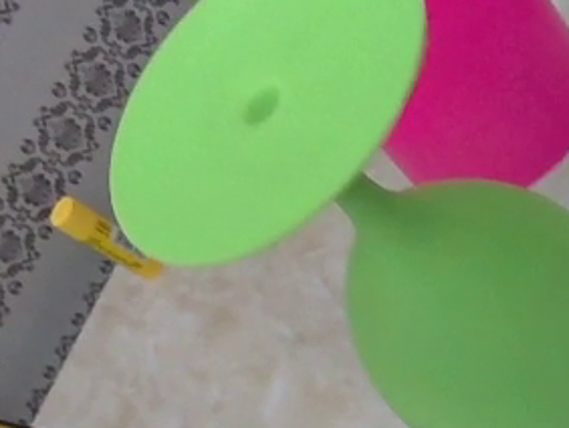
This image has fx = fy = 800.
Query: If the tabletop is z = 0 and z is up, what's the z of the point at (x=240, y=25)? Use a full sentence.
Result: The point at (x=240, y=25) is 308 mm above the tabletop.
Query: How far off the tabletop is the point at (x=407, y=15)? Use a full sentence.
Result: The point at (x=407, y=15) is 307 mm above the tabletop.
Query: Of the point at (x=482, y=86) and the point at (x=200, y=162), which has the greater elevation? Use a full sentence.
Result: The one that's higher is the point at (x=200, y=162).
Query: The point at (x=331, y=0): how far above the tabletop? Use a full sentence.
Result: Measured up from the tabletop, the point at (x=331, y=0) is at 308 mm.
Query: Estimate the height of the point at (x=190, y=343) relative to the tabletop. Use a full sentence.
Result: Measured up from the tabletop, the point at (x=190, y=343) is at 0 mm.
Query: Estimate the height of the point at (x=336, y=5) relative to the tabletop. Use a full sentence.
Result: Relative to the tabletop, the height of the point at (x=336, y=5) is 308 mm.
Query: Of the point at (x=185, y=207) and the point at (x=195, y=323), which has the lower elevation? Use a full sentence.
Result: Of the point at (x=185, y=207) and the point at (x=195, y=323), the point at (x=195, y=323) is lower.
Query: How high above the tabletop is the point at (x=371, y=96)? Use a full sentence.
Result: Relative to the tabletop, the height of the point at (x=371, y=96) is 306 mm.
